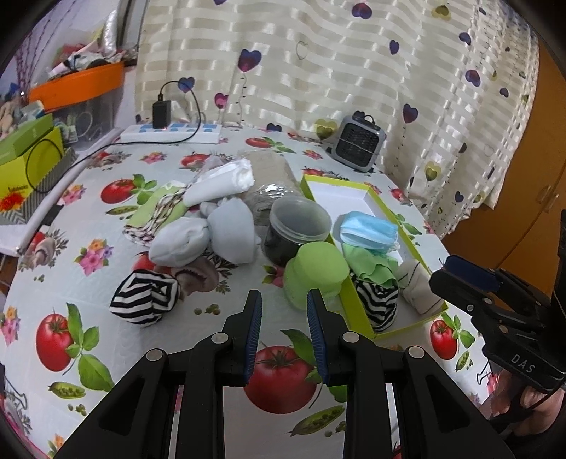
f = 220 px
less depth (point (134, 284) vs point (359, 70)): point (134, 284)
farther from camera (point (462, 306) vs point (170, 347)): point (170, 347)
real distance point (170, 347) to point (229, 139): 48.4 cm
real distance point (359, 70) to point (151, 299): 69.5 cm
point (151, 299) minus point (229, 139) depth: -33.2 cm
